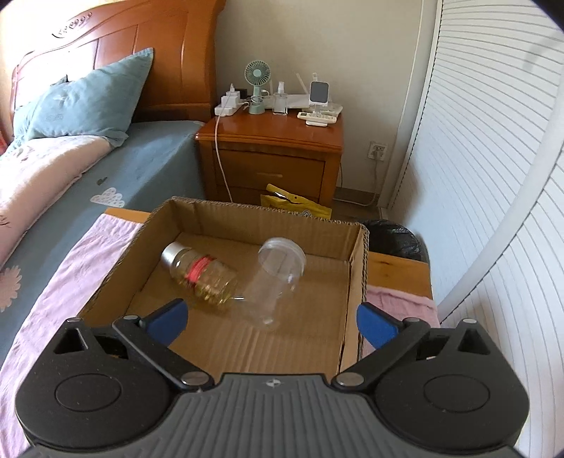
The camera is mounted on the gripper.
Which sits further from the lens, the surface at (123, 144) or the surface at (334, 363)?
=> the surface at (123, 144)
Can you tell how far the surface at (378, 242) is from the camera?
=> approximately 33.4 inches
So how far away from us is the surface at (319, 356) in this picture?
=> approximately 9.4 inches
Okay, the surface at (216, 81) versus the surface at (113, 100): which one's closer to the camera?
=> the surface at (113, 100)
